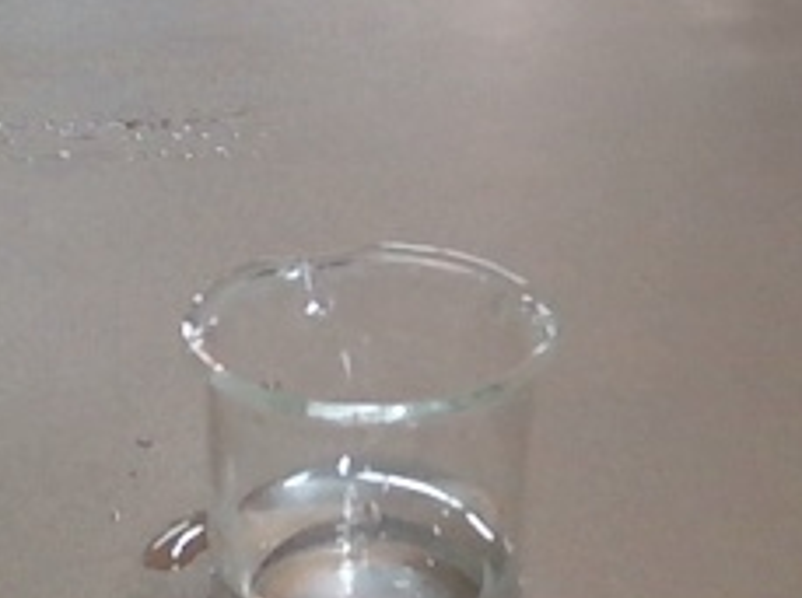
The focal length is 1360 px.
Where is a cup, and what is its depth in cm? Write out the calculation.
Location: (372, 375)
Edge pixels: (210, 529), (521, 503)
Apparent span = √((521 − 210)² + (529 − 503)²) = 312 px
Real span ≈ 4.6 cm
Depth = focal length × real span ÷ apparent span = 1360 × 4.6 ÷ 312 = 20.1 cm
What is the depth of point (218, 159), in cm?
40.3
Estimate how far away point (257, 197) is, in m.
0.38
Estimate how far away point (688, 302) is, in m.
0.33
